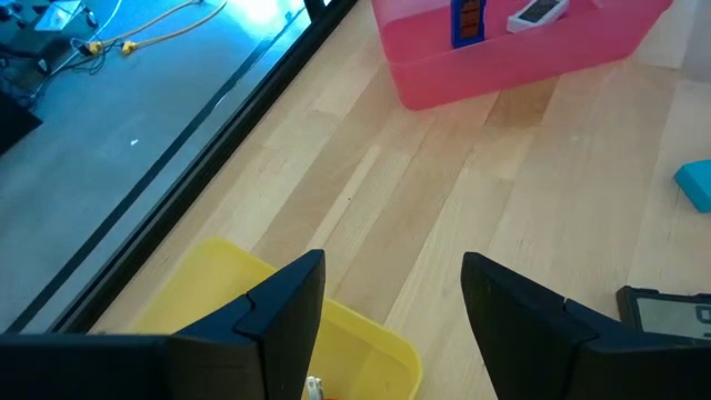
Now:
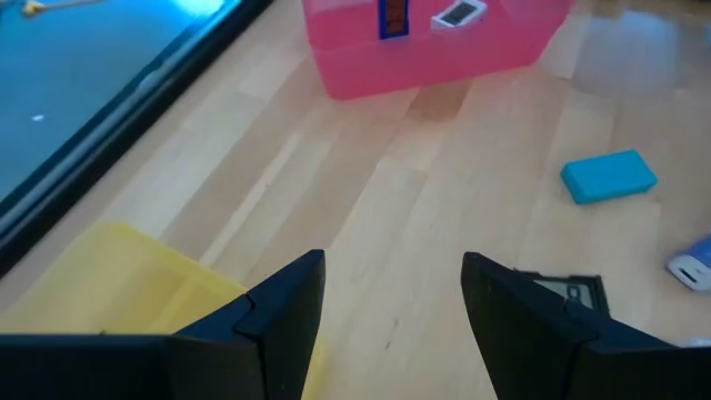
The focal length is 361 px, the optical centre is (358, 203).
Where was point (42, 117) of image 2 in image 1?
[137, 141]
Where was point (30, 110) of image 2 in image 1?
[129, 135]
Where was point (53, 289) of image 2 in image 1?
[167, 302]
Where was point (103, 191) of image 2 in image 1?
[199, 209]
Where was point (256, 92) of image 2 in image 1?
[332, 108]
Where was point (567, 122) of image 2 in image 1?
[678, 118]
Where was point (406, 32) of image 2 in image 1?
[481, 36]
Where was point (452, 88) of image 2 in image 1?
[536, 89]
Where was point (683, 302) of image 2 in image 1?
out of view
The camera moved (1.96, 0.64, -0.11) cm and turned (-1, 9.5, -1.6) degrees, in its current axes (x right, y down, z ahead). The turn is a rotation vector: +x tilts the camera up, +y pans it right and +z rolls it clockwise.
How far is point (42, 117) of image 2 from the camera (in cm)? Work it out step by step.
Match in image 1: (137, 141)
Lens distortion: small
With the camera's turn undone = (137, 141) rotated by (1, -9.5, 1.6) degrees = (46, 118)
Parallax in x = 46 - 42 = 4 px, too small to triangulate
Depth ~ 162.2 cm
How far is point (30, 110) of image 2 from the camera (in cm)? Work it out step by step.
Match in image 1: (129, 135)
Lens distortion: small
With the camera's turn undone = (129, 135) rotated by (1, -9.5, 1.6) degrees = (36, 111)
Parallax in x = 36 - 30 = 6 px, too small to triangulate
Depth ~ 164.8 cm
